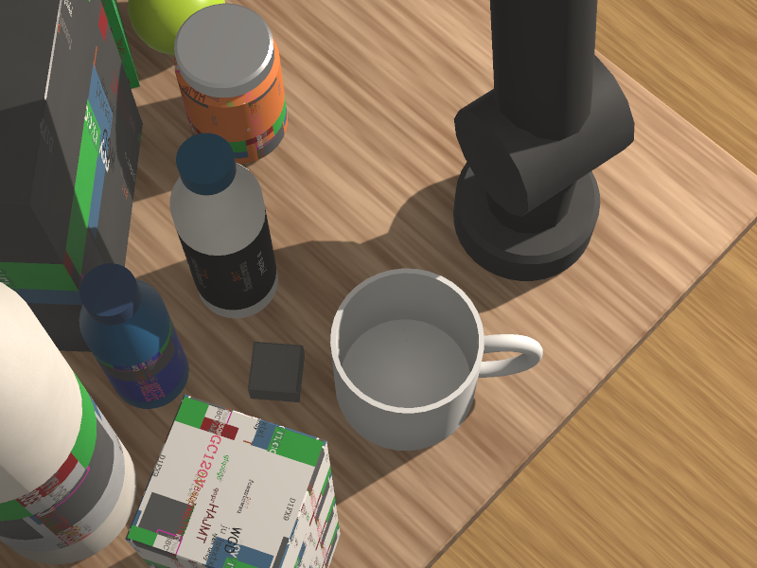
point-to-point distance the jar at <232, 79>–the mug at <414, 358> (centimetres): 20.2
the jar at <232, 79> observed depth (centimetres): 78.0
camera-to-mug at <414, 358> distance (centimetres): 81.5
the bottle at <132, 337> depth from viewpoint (centimetres): 71.1
